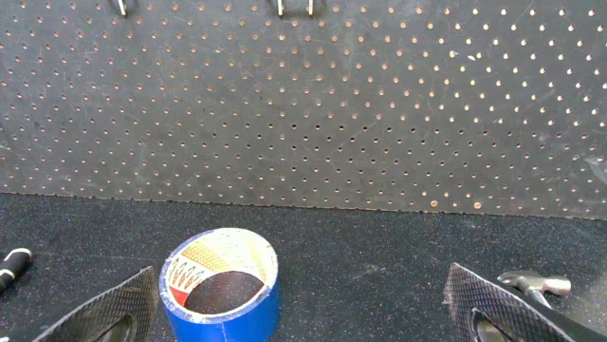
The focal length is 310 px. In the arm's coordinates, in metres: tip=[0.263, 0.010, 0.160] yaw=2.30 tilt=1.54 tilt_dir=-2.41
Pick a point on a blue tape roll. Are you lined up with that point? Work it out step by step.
Blue tape roll: at (221, 283)
Where the gripper would land, going straight down: below the image
Gap right in the image ≈ -0.075 m
Gap up in the image ≈ 0.123 m
Image right, in the arm's axes = (cos(yaw), sin(yaw)) = (cos(2.30), sin(2.30)) = (-0.666, 0.746)
Image up, in the arm's axes = (-sin(yaw), cos(yaw)) = (-0.746, -0.666)
Move = gap right × image right + gap up × image up = -0.075 × (-0.666, 0.746) + 0.123 × (-0.746, -0.666) = (-0.042, -0.138) m
Target = tip + move = (0.263, 0.010) + (-0.042, -0.138) = (0.221, -0.128) m
Length of the move = √((-0.042)² + (-0.138)²) = 0.144 m
Lined up (within 0.02 m)? 0.144 ≥ 0.02, so no
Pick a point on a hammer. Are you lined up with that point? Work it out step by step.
Hammer: at (534, 283)
Where the gripper would land, going straight down: below the image
Gap right in the image ≈ 0.201 m
Gap up in the image ≈ 0.118 m
Image right, in the arm's axes = (cos(yaw), sin(yaw)) = (cos(2.30), sin(2.30)) = (-0.666, 0.746)
Image up, in the arm's axes = (-sin(yaw), cos(yaw)) = (-0.746, -0.666)
Move = gap right × image right + gap up × image up = 0.201 × (-0.666, 0.746) + 0.118 × (-0.746, -0.666) = (-0.222, 0.071) m
Target = tip + move = (0.263, 0.010) + (-0.222, 0.071) = (0.041, 0.081) m
Length of the move = √((-0.222)² + 0.071²) = 0.233 m
Lined up (within 0.02 m)? 0.233 ≥ 0.02, so no
